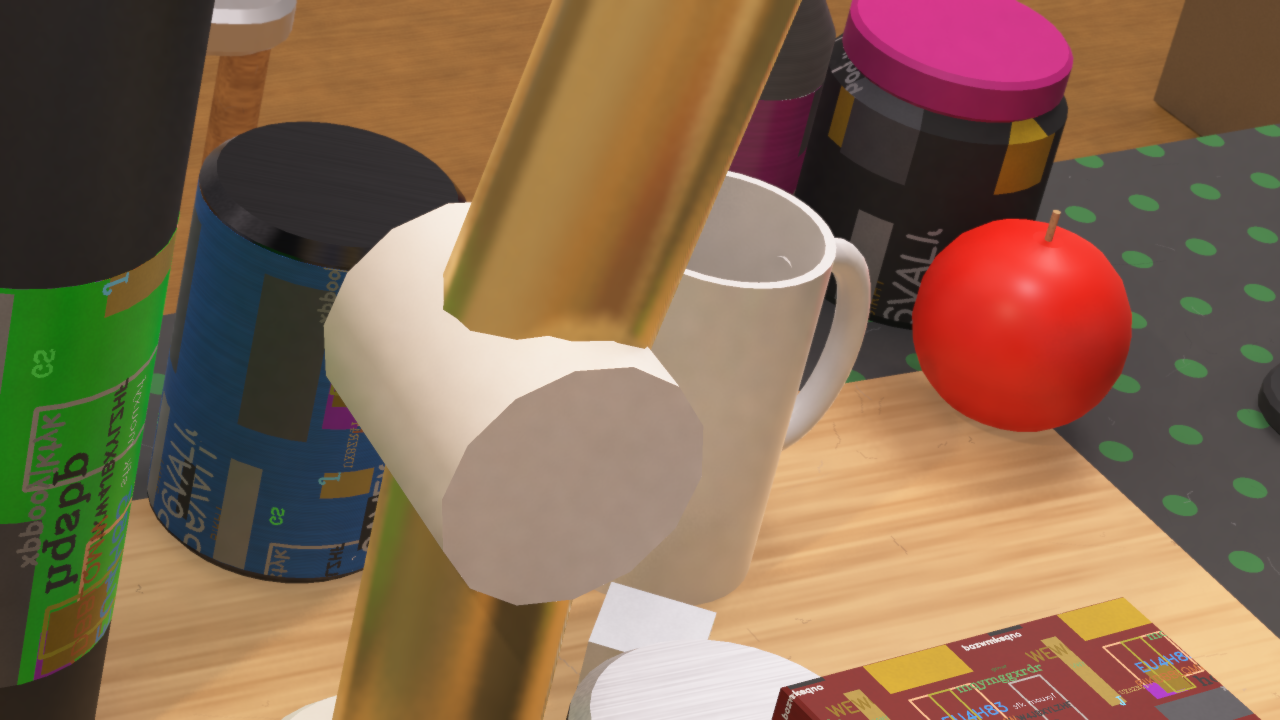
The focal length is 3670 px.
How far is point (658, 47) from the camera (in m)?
0.777
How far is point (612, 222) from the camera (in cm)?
79.5
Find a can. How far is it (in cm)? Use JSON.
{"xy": [258, 350], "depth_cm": 97.8}
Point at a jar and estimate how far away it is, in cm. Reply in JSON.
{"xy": [932, 133], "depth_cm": 117.1}
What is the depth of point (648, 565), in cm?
104.0
